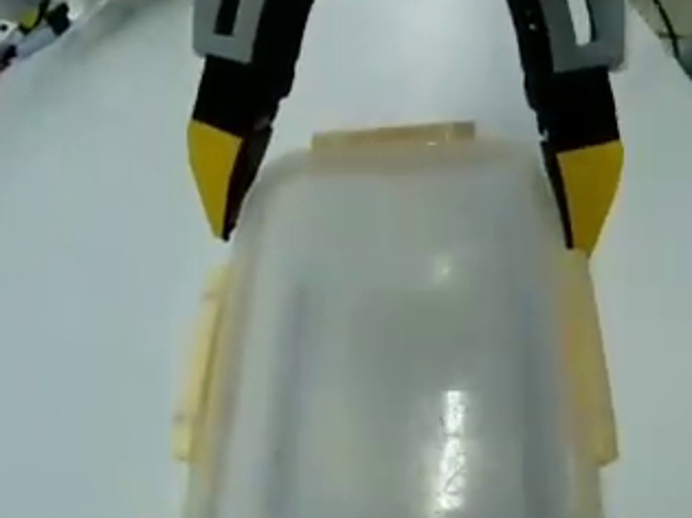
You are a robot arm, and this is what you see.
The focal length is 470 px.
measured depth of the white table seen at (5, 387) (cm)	23.7
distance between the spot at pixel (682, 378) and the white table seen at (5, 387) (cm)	38.1
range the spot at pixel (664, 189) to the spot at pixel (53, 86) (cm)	66.0
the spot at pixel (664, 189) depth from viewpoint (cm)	21.8
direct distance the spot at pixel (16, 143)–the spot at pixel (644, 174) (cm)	59.9
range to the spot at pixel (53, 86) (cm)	49.9
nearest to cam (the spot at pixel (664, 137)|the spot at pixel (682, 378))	spot at pixel (682, 378)
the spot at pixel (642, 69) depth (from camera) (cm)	28.5
